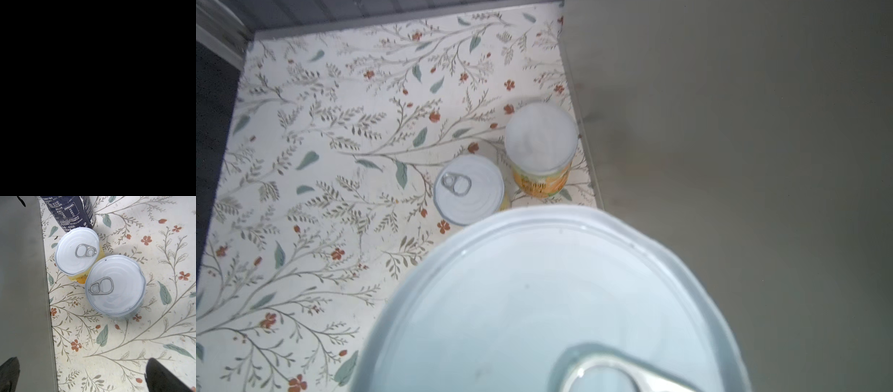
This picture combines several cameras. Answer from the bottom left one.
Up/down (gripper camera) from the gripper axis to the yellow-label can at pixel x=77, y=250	Up.
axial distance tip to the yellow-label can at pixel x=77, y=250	0.144 m.
